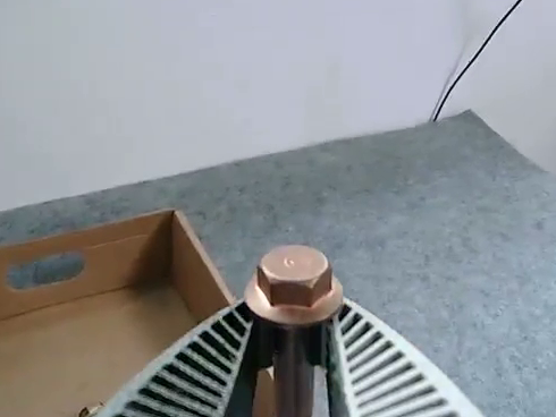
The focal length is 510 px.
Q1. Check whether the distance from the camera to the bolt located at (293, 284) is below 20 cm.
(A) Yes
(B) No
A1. (A) Yes

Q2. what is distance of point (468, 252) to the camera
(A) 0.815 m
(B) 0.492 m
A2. (B) 0.492 m

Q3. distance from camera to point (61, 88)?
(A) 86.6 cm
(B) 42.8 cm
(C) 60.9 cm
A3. (B) 42.8 cm

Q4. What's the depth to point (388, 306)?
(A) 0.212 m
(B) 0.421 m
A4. (B) 0.421 m

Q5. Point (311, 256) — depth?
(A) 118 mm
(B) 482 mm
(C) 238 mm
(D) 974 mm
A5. (A) 118 mm

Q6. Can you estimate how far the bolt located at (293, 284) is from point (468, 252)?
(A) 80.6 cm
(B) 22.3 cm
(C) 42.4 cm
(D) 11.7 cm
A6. (C) 42.4 cm

